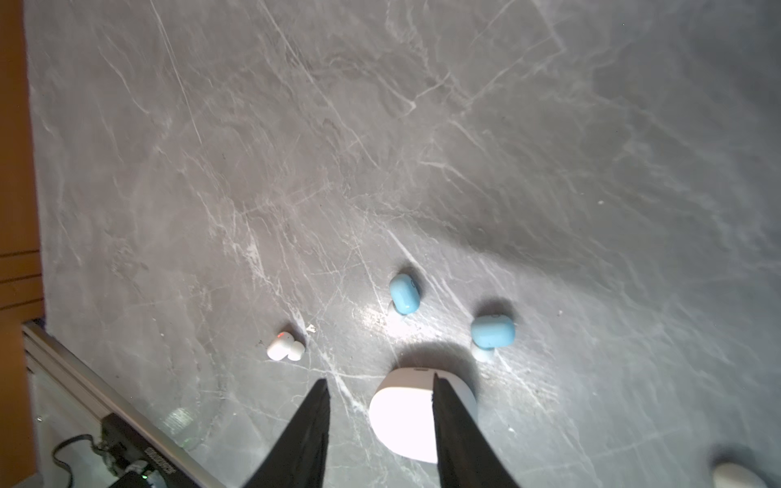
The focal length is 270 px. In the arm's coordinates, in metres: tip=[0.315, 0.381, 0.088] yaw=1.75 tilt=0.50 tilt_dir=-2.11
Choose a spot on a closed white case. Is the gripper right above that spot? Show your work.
Closed white case: pixel (405, 422)
Where the gripper would land: (430, 313)
Error right in the picture ≈ -0.007 m
Error up in the picture ≈ -0.051 m
Picture right, in the arm's axes = (cos(yaw), sin(yaw)) = (cos(1.75), sin(1.75)) = (-0.178, 0.984)
Picture up, in the arm's axes = (-sin(yaw), cos(yaw)) = (-0.984, -0.178)
Move = error right * picture right + error up * picture up = -0.007 * (-0.178, 0.984) + (-0.051) * (-0.984, -0.178) = (0.051, 0.002) m
Target = tip + move = (0.315, 0.381) + (0.051, 0.002) = (0.366, 0.383) m
Distance to move = sqrt(0.051^2 + 0.002^2) = 0.051 m
Lined up (within 0.02 m)? 0.051 >= 0.02, so no
